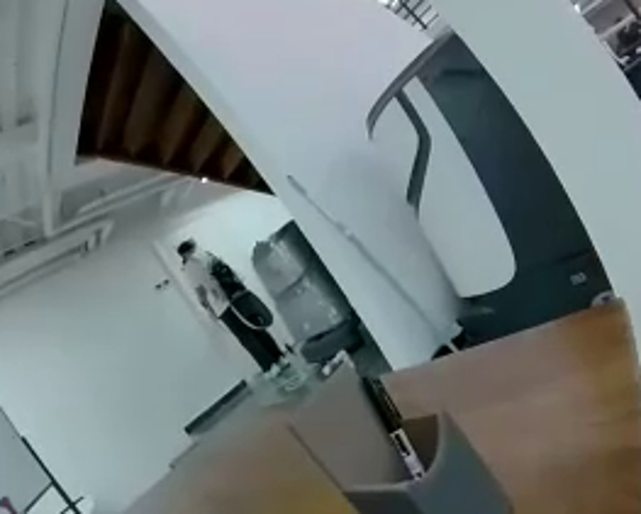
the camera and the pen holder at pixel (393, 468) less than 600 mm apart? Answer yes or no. Yes.
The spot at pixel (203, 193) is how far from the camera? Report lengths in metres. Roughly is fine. 4.57 m.
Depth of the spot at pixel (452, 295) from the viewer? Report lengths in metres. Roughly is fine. 1.59 m.
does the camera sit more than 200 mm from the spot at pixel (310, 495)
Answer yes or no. Yes.
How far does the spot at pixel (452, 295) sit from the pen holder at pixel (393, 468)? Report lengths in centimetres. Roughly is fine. 143 cm.
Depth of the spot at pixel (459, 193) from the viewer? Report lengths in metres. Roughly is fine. 1.31 m.
